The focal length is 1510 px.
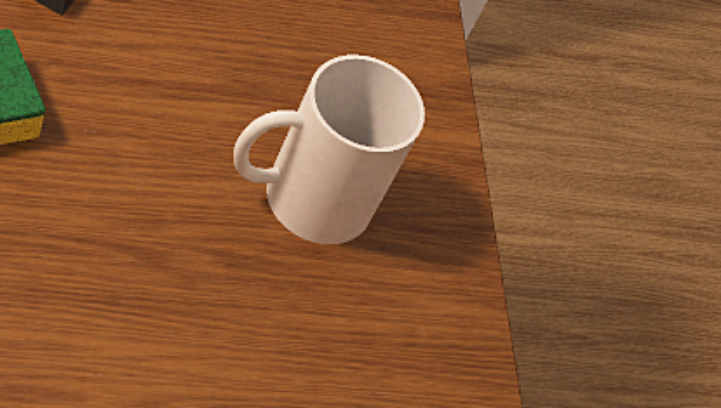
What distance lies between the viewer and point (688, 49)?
2.558m

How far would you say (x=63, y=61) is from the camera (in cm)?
104.1

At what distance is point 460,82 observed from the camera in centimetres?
114.4

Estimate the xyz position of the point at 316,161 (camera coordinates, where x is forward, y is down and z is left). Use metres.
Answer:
(0.961, -0.027, 0.028)

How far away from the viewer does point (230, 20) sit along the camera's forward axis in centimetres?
111.0

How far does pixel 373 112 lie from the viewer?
1015 mm

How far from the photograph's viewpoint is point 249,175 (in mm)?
994

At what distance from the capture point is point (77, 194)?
3.227 feet

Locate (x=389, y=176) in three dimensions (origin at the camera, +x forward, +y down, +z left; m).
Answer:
(0.976, -0.017, -0.018)

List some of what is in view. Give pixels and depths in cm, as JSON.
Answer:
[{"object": "mug", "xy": [326, 166], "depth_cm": 95.8}]

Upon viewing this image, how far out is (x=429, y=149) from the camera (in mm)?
1098
